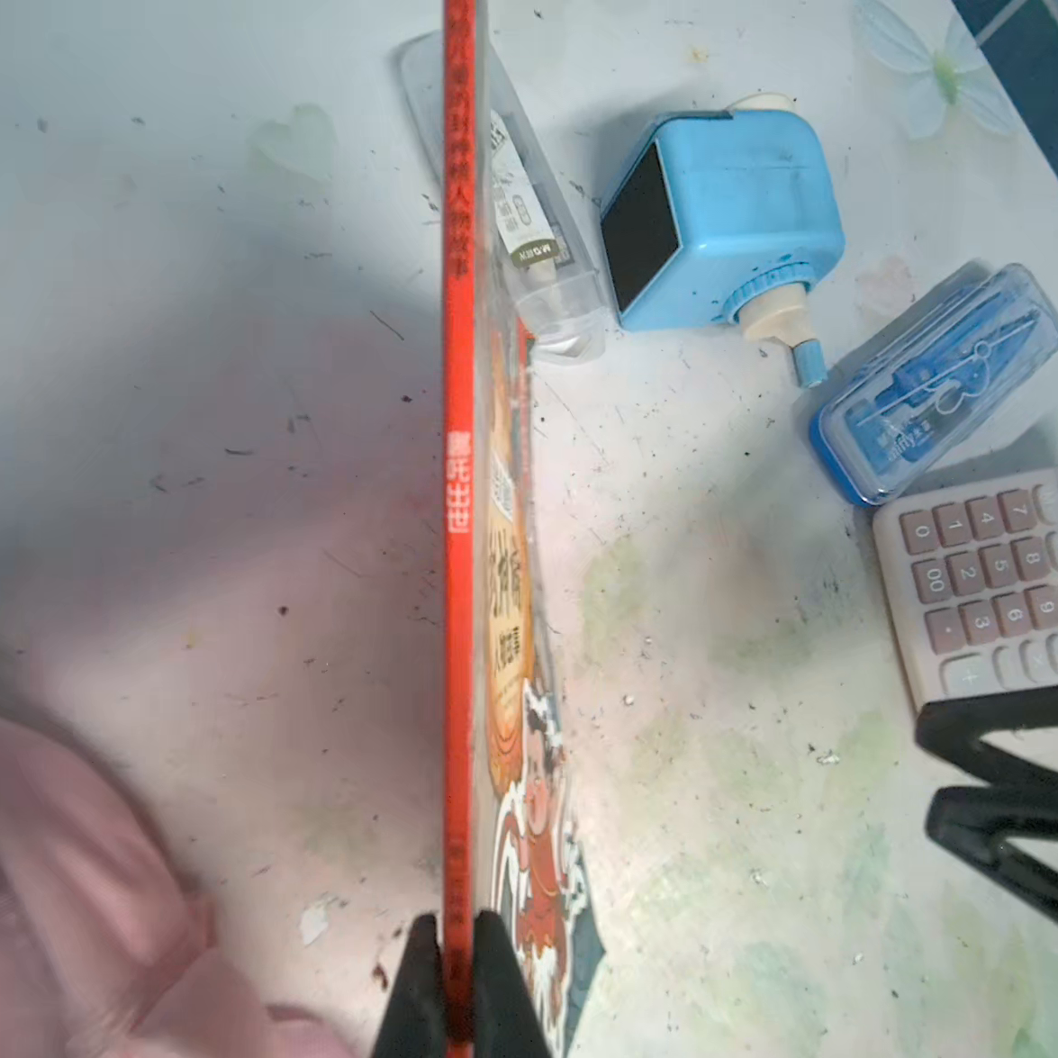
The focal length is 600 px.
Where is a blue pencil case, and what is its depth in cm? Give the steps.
Pixel: (935, 380)
Edges: (895, 333), (975, 428)
Size in pixels = √((975 - 895)² + (428 - 333)²) = 124 px
Physical size ≈ 5.7 cm
Distance from the camera = focal length × physical size / size in pixels = 600 × 5.7 / 124 = 27.6 cm
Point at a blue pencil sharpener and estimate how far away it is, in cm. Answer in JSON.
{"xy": [719, 212], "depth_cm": 22.3}
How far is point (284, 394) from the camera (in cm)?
24.0
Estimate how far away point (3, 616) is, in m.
0.209
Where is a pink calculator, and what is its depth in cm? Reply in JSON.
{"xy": [1055, 575], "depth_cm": 28.3}
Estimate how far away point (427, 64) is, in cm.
26.8
